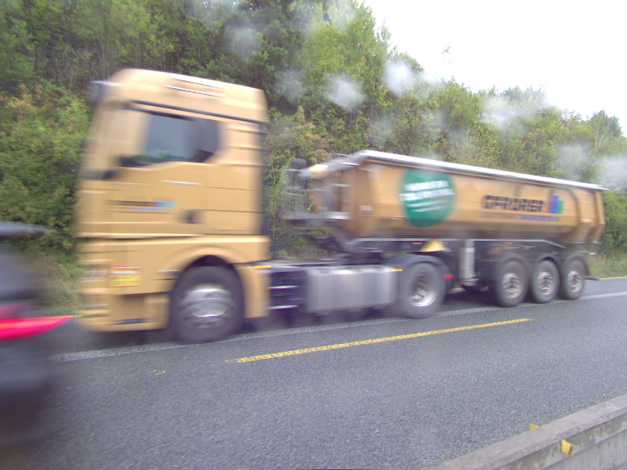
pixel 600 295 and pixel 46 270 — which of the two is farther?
pixel 600 295

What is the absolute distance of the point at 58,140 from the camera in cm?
1029

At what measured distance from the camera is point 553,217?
30.3 ft

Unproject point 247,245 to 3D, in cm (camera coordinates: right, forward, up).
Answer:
(-93, 554, -14)

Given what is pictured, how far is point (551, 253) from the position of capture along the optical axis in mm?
9790

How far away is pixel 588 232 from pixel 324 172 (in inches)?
346

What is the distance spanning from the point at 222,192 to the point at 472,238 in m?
5.80

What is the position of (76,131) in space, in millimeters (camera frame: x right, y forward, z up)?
(-6696, 11452, 2807)

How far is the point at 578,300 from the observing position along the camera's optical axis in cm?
928

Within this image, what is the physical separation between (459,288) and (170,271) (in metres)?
6.44

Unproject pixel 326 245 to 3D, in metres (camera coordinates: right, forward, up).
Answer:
(0.21, 6.16, -0.16)

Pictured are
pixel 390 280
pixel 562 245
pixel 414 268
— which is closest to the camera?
pixel 390 280

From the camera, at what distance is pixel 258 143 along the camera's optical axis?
551 centimetres

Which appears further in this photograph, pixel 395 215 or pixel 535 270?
pixel 535 270

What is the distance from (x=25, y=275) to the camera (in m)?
2.14

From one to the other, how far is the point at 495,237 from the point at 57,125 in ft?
42.1

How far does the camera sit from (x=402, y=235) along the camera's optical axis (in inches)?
308

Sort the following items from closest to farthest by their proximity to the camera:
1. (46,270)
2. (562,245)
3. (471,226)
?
(46,270) → (471,226) → (562,245)

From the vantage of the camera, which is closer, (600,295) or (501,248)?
(501,248)

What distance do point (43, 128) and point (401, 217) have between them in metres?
10.2

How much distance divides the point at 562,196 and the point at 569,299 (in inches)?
97.3

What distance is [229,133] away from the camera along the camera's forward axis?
555 centimetres

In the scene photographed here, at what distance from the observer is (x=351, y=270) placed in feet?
21.4
